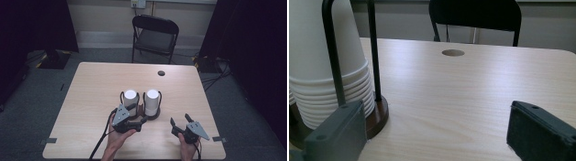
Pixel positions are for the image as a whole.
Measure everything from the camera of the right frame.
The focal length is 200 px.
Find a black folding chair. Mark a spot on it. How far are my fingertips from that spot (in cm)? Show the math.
Where the fingertips would meet: at (434, 111), depth ≈ 11.2 cm
Black folding chair: at (474, 11), depth ≈ 88.7 cm
Forward = object depth − fingertip depth = 88.7 − 11.2 = 77.5 cm
Right of the fingertips ≈ 24.1 cm
Down from the fingertips ≈ -40.1 cm
Distance = √(forward² + right² + down²) = √(77.5² + 24.1² + (-40.1)²) = 90.5 cm
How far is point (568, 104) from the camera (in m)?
0.249
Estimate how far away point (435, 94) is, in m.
0.275
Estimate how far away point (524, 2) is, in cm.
130.0
